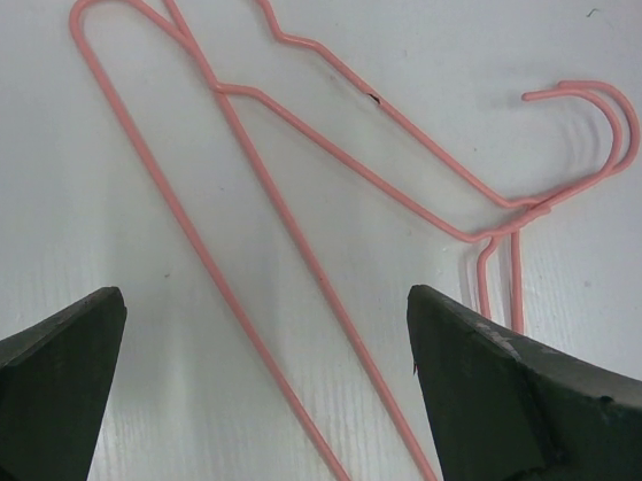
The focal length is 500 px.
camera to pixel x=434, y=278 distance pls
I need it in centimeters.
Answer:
Its depth is about 25.1 cm.
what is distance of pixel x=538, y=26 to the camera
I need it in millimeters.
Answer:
It's roughly 291 mm from the lens.
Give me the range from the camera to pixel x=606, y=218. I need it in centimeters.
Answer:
The depth is 28.3 cm.
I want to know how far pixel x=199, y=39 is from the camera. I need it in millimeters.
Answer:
Maybe 237 mm.
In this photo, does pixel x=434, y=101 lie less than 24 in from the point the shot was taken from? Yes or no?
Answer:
yes
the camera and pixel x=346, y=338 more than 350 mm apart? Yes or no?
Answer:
no
